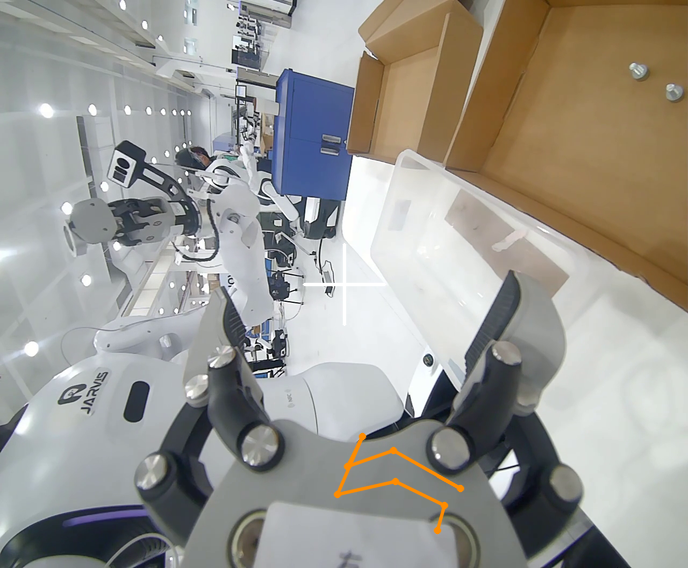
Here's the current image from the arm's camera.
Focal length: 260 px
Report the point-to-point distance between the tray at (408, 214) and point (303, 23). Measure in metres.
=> approximately 5.19 m
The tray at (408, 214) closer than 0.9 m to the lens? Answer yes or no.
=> yes
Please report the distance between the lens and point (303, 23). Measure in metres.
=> approximately 3.87 m
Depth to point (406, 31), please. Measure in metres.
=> approximately 0.45 m
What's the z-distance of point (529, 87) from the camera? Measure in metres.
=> approximately 0.30 m
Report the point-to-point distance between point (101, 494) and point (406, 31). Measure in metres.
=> approximately 0.79 m
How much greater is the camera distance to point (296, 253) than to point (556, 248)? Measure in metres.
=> approximately 3.47 m
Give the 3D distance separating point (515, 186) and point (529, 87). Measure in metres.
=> approximately 0.12 m
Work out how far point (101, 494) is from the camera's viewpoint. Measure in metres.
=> approximately 0.24 m
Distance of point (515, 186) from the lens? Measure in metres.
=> approximately 0.32 m
